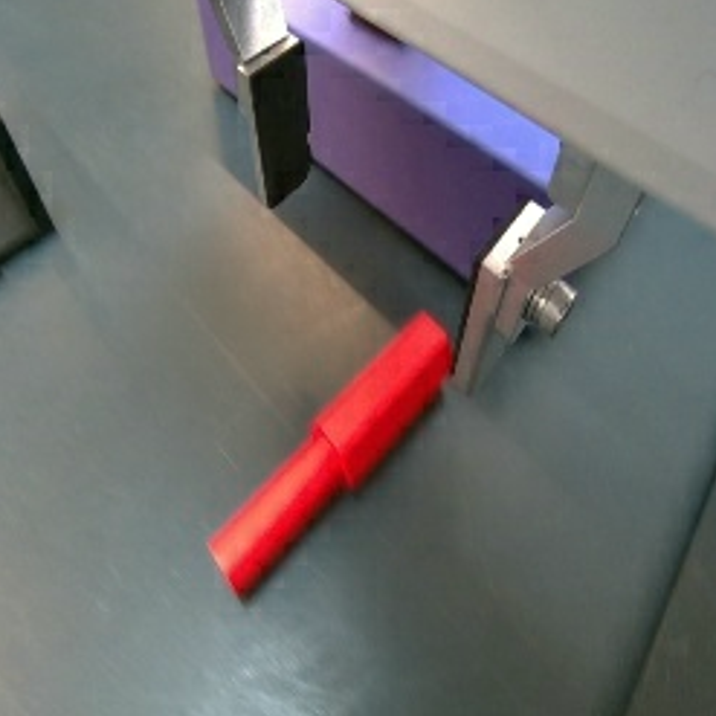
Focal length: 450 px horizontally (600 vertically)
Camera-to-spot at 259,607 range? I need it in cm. 14.4
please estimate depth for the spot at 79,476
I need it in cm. 16.3
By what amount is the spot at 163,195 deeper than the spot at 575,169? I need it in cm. 14.3
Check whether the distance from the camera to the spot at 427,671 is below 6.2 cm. nope
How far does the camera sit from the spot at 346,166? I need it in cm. 23.0
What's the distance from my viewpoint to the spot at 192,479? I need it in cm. 16.4
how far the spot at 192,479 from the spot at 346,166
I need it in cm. 13.7
